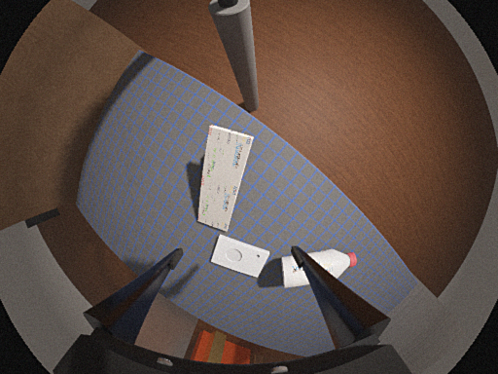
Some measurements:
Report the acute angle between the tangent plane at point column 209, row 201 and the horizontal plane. 23°
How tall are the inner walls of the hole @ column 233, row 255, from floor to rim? 0.004 meters
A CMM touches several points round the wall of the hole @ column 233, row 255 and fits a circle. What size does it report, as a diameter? 0.033 meters
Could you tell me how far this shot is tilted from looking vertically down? 12°
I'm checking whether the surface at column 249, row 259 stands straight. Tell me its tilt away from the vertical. 90°
